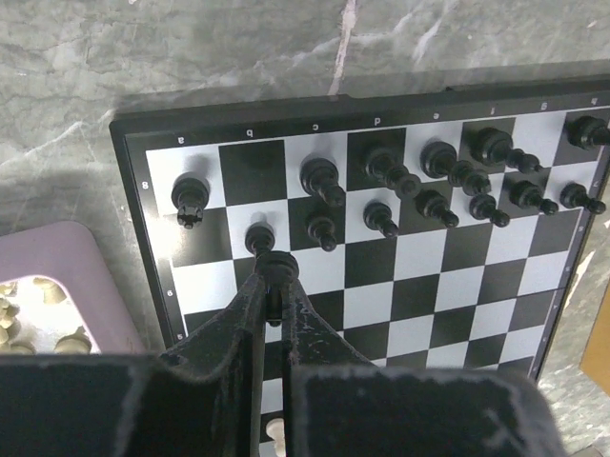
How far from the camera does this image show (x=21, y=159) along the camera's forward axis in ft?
0.626

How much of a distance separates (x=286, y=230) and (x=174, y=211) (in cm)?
5.9

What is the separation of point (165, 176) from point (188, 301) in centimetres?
7.5

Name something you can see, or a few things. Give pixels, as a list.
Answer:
- black pawn (274,264)

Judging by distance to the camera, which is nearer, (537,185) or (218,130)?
(218,130)

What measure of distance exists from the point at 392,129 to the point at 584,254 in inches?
8.09

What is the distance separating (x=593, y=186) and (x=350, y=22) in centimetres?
18.4

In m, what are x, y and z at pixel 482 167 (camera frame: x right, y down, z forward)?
(0.100, -0.034, 0.233)

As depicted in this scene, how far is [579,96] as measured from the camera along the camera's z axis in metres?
0.226

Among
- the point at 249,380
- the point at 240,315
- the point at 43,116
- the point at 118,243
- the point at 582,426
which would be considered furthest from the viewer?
the point at 582,426

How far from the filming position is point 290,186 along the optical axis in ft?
0.692

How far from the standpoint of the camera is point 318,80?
206 mm

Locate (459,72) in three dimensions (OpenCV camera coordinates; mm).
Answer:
(83, -83, 222)

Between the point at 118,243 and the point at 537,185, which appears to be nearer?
the point at 118,243

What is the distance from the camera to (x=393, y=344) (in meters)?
0.282

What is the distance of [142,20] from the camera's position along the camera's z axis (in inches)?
6.97

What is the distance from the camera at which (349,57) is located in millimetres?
205

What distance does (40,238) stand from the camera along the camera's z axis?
192 millimetres
